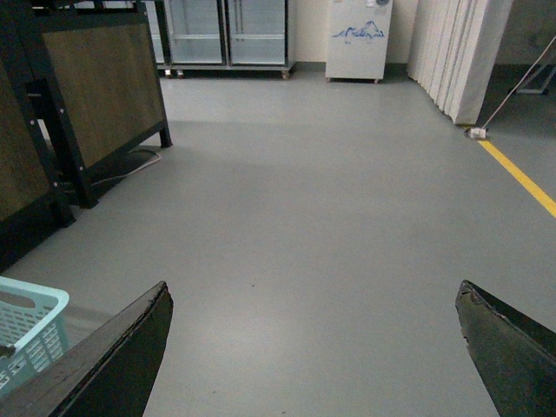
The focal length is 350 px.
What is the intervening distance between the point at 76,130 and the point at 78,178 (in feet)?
0.55

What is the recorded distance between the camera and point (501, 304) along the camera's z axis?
8.6 cm

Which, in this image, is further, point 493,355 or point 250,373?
point 250,373

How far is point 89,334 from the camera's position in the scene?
0.228 ft

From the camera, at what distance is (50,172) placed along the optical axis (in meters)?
1.11

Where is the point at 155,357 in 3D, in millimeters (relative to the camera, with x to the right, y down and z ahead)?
(-31, 37, 87)

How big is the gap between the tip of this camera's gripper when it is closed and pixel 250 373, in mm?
688

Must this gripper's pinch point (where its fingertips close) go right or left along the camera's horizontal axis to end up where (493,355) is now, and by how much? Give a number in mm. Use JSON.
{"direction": "right", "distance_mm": 45}

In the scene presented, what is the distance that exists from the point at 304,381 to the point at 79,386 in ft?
2.31

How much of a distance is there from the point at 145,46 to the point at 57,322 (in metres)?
1.34

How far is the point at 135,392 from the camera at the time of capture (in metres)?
0.08

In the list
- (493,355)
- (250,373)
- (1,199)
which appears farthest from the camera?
(1,199)

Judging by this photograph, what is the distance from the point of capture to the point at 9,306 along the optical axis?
61.8cm

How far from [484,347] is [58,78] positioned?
1350mm

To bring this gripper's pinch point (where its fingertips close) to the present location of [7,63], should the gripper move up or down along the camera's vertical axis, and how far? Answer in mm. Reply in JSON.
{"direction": "up", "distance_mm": 428}

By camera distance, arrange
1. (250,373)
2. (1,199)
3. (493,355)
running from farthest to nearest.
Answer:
(1,199)
(250,373)
(493,355)

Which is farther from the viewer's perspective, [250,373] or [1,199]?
[1,199]

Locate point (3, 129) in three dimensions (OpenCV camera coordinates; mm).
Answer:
(-757, -228, 943)

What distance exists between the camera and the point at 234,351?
75.8cm

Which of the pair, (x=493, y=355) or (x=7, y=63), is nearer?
(x=493, y=355)

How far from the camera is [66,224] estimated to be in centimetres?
119.1

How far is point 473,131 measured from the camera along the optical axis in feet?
6.32

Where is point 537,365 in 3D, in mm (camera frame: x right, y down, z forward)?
(54, 32, 72)

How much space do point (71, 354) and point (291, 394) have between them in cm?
68.6

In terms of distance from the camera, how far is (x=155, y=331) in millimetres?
89

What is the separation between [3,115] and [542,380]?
1224 millimetres

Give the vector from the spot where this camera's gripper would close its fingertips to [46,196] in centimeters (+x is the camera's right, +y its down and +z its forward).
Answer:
(-75.0, -7.3, 99.5)
